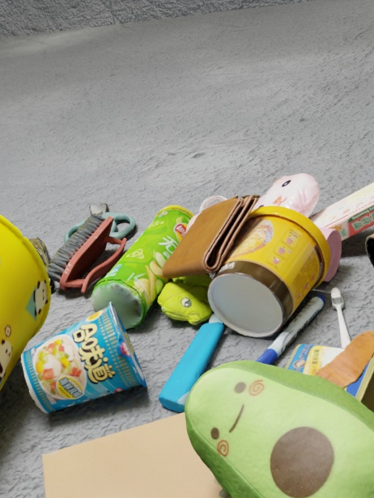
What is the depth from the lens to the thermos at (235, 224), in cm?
95.0
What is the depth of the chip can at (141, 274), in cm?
96.9
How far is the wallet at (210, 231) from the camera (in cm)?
87.6
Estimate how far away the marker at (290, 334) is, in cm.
82.0
